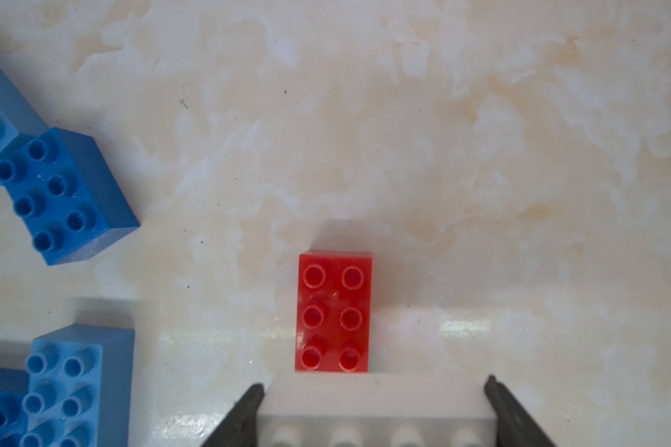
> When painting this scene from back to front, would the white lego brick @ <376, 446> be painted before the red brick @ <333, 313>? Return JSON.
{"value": "no"}
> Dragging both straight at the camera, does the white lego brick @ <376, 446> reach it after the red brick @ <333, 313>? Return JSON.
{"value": "no"}
